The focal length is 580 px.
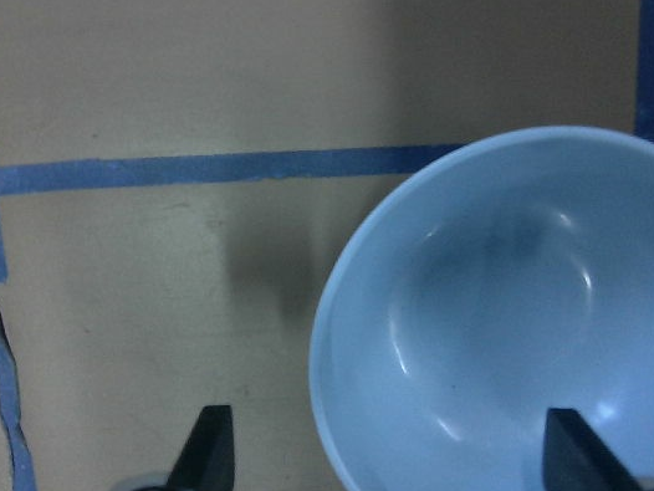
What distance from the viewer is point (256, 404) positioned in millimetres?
224

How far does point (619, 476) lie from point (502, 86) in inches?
5.31

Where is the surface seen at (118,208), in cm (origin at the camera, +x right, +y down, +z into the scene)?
(-7.5, -1.3, 20.7)

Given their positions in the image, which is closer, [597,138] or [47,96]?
[597,138]

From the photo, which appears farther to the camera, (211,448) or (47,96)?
(47,96)

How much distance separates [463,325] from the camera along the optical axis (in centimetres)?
20.9

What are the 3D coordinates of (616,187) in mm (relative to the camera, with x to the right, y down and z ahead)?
(88, -18, 176)

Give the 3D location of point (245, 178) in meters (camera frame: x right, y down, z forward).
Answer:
(-0.029, -0.024, 0.207)

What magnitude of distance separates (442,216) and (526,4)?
0.260 ft

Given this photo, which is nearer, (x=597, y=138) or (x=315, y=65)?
(x=597, y=138)

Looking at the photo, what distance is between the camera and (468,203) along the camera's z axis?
193mm

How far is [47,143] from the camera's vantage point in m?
0.202

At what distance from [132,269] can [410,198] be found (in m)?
0.108

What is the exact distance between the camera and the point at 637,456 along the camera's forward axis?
0.194m

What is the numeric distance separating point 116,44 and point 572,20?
158mm

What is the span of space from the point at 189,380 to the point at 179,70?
0.377ft

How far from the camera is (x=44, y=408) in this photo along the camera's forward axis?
0.221 meters

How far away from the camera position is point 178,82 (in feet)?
0.655

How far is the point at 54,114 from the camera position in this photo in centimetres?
20.0

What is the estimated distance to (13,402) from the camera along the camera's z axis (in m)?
0.221

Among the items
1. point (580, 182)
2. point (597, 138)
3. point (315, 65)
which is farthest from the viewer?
point (315, 65)

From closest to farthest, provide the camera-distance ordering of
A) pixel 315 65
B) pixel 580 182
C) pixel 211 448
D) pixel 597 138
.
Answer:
pixel 211 448 → pixel 597 138 → pixel 580 182 → pixel 315 65

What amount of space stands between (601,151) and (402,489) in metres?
0.120
